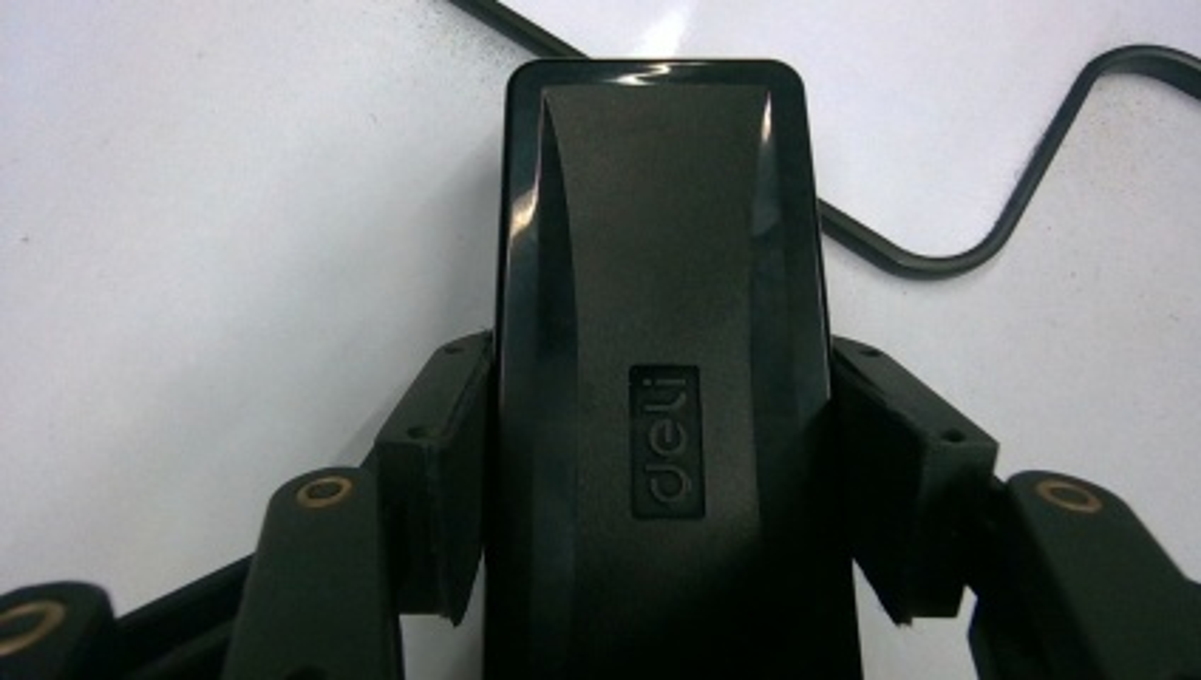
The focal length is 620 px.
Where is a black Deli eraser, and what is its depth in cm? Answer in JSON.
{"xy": [664, 553], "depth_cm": 7.3}
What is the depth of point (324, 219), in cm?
12.7
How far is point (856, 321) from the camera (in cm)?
12.3
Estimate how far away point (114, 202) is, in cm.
12.6
